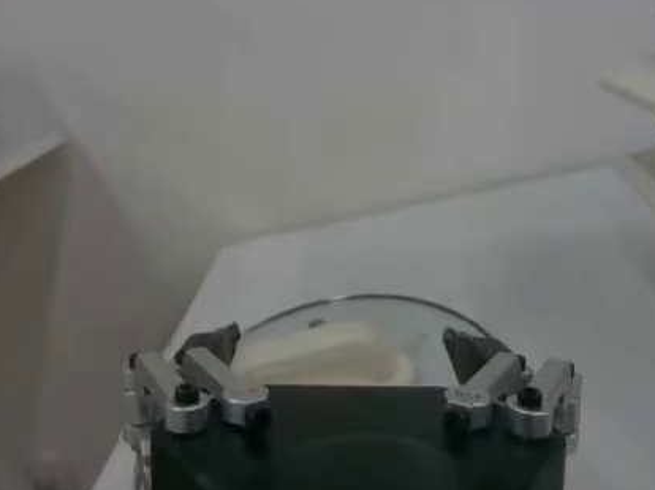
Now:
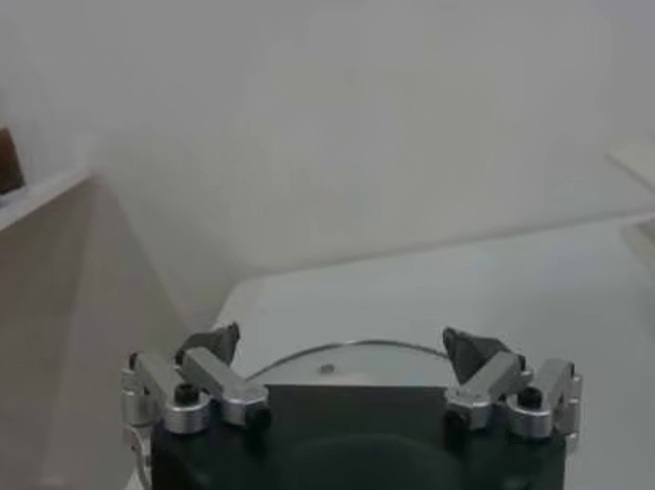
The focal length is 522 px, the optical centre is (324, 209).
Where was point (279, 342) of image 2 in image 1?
[265, 301]
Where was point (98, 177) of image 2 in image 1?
[73, 143]
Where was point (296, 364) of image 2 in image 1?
[285, 320]
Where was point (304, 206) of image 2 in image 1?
[287, 165]
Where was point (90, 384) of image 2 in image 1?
[77, 358]
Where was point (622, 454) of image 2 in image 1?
[617, 389]
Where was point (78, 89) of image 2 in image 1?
[44, 50]
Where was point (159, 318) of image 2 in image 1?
[143, 287]
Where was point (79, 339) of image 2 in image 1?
[63, 312]
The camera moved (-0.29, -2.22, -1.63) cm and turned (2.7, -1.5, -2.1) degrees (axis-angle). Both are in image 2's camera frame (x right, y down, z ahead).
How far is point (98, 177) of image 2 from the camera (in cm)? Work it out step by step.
Match in image 1: (73, 143)
Lens distortion: small
Without the rotation = (73, 143) rotated by (-2.7, 1.5, 2.1) degrees = (93, 160)
Shift in y = 160 - 177 = -17 px
Pixels from centre = 160 - 209 = -49 px
Depth = (focal length * move down - pixels from centre * move ahead) / shift = (522 * (-2.22) - (-49) * (-1.63)) / (-17) = (-1158.84 - 79.87) / (-17) = -1238.71 / (-17) = 72.9 cm
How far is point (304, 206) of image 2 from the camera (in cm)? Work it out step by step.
Match in image 1: (287, 165)
Lens distortion: small
Without the rotation = (287, 165) rotated by (-2.7, 1.5, 2.1) degrees = (302, 189)
Shift in y = 189 - 206 = -17 px
Pixels from centre = 189 - 209 = -20 px
Depth = (focal length * move down - pixels from centre * move ahead) / shift = (522 * (-2.22) - (-20) * (-1.63)) / (-17) = (-1158.84 - 32.6) / (-17) = -1191.44 / (-17) = 70.1 cm
